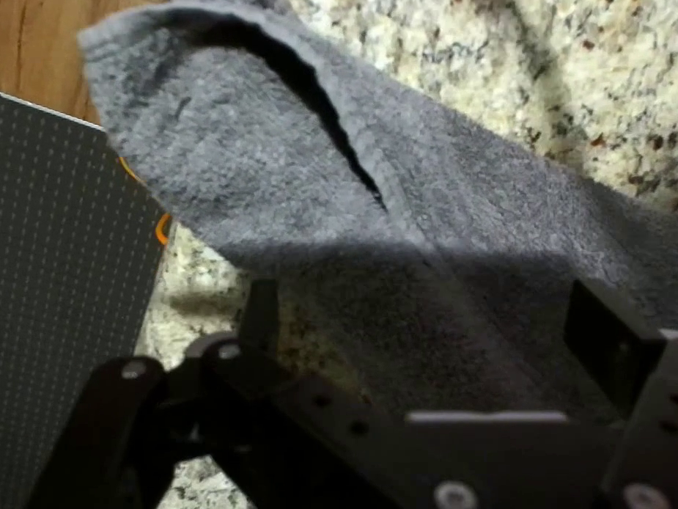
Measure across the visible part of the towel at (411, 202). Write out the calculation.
Real size ≈ 10.6 cm
Opposite edges: (336, 345), (459, 113)
Size in the image = √((459 - 336)² + (345 - 113)²) = 263 px
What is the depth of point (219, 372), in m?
0.107
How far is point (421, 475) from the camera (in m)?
0.072
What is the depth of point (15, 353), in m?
1.272
